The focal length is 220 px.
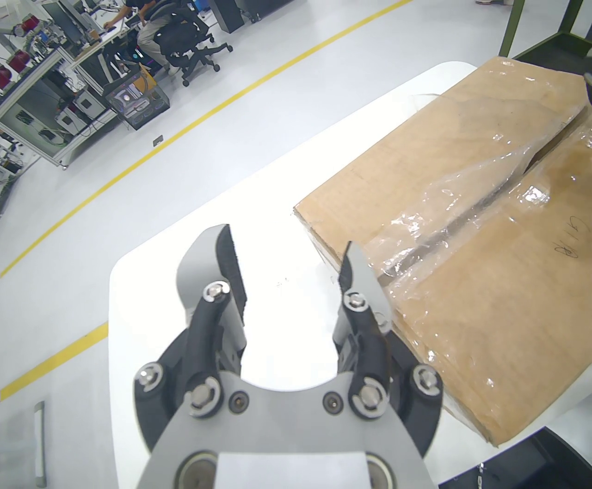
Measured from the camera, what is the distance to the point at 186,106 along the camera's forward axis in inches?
83.98

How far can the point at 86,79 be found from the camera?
206.1 centimetres

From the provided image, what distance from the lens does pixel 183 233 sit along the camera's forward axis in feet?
1.710

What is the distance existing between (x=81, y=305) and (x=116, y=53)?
2.602 meters

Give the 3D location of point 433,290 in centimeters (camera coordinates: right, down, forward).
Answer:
(10.8, 3.2, 16.0)

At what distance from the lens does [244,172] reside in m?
1.456

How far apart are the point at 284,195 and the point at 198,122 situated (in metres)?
1.933

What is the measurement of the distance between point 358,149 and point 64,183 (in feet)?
10.831

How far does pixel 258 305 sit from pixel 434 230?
0.955ft

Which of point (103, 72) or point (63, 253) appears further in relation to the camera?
point (103, 72)

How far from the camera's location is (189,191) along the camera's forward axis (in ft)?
5.091

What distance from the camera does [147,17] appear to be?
2.001m

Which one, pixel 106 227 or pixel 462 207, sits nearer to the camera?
pixel 462 207

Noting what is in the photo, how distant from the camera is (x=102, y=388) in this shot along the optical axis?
3.640ft

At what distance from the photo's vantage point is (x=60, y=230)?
192.8cm

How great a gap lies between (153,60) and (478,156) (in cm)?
404.6

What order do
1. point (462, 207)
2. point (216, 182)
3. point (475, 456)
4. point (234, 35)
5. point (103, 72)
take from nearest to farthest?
point (462, 207) < point (475, 456) < point (216, 182) < point (103, 72) < point (234, 35)

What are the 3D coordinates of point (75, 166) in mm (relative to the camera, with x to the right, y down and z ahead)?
(-2487, -939, 2425)

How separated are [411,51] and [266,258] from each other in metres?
2.012

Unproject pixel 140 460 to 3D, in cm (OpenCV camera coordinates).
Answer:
(-24.6, 35.8, 33.5)

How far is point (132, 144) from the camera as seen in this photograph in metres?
2.150

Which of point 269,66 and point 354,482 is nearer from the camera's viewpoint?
point 354,482

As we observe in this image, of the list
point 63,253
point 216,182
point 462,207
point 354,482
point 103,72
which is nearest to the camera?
point 354,482
